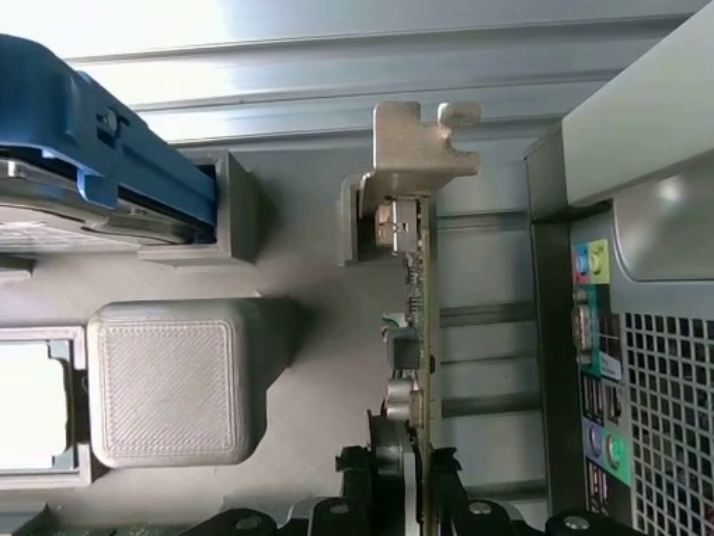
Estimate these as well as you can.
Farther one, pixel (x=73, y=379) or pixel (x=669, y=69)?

pixel (x=73, y=379)

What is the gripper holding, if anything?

It is holding a computer expansion card with a metal bracket at its far end.

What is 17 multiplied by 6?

17 multiplied by 6 is 102.

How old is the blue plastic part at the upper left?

I can't tell its age from a photo.

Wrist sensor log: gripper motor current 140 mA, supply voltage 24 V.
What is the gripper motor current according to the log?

The gripper motor current is 140 mA.

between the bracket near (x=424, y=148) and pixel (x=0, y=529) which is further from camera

pixel (x=0, y=529)

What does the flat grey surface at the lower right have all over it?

It is covered in a grid of small square holes.

